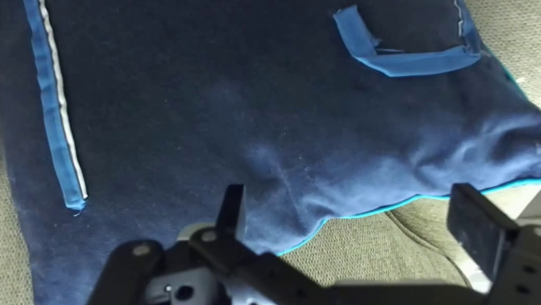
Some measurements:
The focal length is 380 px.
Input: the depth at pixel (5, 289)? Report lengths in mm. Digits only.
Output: 348
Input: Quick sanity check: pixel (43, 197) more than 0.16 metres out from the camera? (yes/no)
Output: Yes.
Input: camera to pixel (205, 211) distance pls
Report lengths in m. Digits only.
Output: 0.258
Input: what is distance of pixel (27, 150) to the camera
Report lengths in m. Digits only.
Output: 0.271
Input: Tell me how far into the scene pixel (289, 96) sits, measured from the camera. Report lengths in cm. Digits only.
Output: 24.0
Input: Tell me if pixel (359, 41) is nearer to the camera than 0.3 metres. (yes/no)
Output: Yes.
